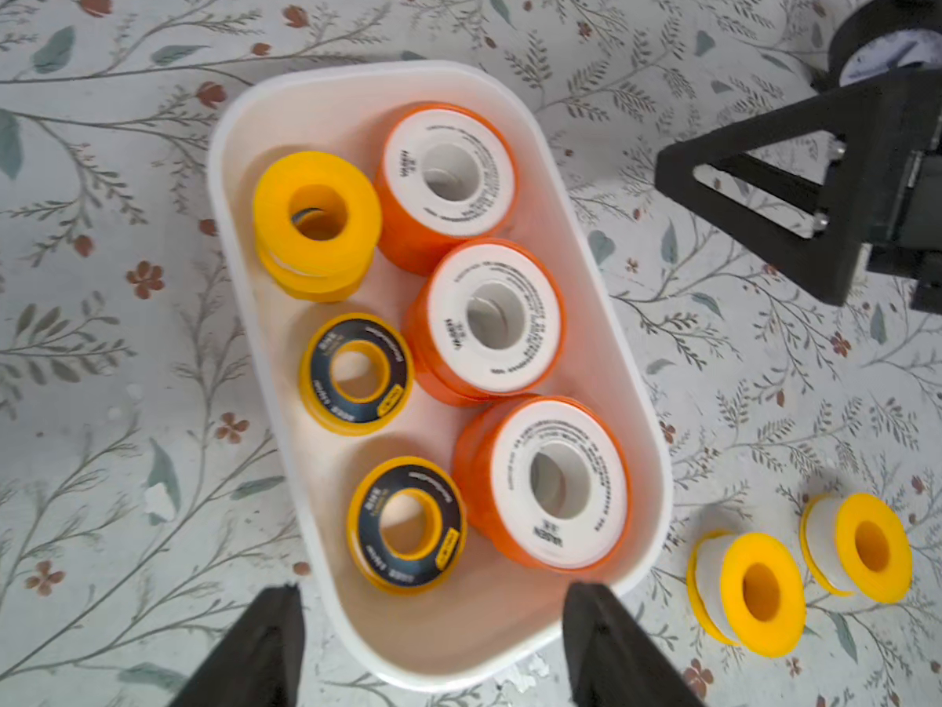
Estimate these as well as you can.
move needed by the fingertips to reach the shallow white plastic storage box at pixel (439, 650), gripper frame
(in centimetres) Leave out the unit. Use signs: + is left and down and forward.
0.3, 11.4, 6.6
